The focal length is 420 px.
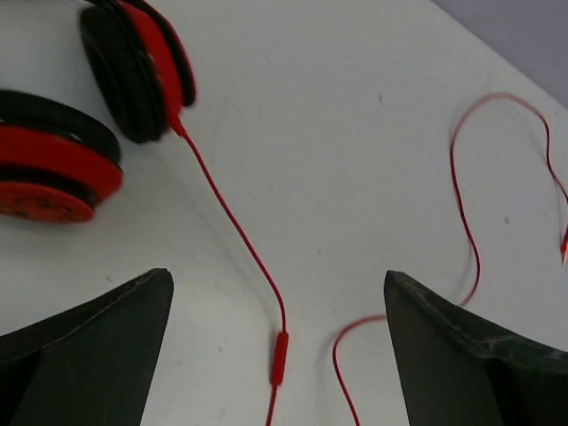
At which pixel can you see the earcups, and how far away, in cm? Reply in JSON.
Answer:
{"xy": [134, 72], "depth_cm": 25.0}

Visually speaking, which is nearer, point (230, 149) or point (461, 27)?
point (230, 149)

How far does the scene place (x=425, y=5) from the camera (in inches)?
19.62

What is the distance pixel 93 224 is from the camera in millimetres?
294

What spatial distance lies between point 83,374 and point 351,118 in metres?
0.36

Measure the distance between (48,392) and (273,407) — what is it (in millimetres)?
268

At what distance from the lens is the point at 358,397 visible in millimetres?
346

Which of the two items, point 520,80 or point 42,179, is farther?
point 520,80

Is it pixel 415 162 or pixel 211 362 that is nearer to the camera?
pixel 211 362

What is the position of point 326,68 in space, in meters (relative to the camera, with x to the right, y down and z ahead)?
(0.042, -0.141, 0.414)

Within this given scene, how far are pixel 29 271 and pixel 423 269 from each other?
0.33 metres

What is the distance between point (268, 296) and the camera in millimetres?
334

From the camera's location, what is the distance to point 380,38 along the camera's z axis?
0.46 m

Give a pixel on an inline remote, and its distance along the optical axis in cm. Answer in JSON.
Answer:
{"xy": [279, 357], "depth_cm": 31.9}

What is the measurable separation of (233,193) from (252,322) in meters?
0.10

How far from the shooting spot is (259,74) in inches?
14.95

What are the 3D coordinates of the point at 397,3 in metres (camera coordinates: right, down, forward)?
(0.130, -0.237, 0.479)

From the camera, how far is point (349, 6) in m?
0.45

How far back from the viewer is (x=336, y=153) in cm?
39.5
